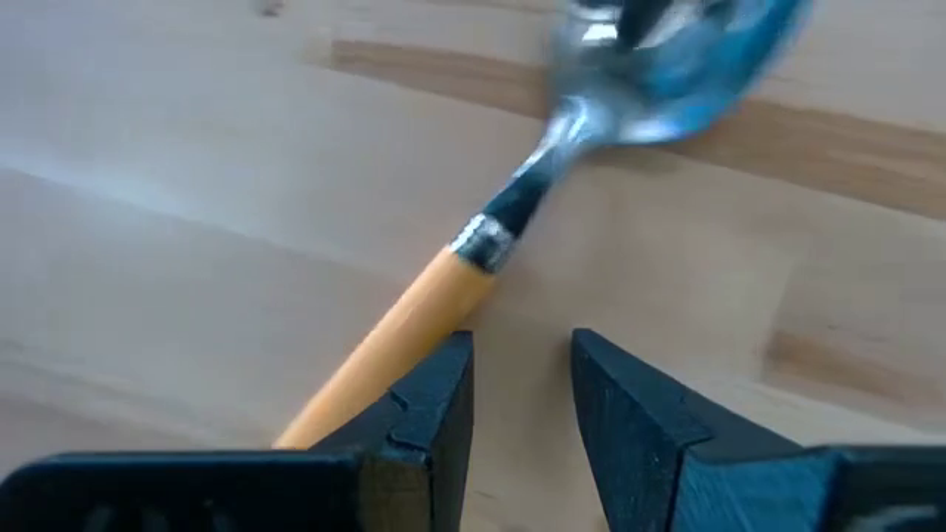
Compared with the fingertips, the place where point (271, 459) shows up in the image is lower.
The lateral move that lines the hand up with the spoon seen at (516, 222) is 3 millimeters left.
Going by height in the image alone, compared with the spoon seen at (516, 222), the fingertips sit lower.
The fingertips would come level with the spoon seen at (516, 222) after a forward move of 7 millimeters.
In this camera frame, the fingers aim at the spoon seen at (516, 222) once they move up.
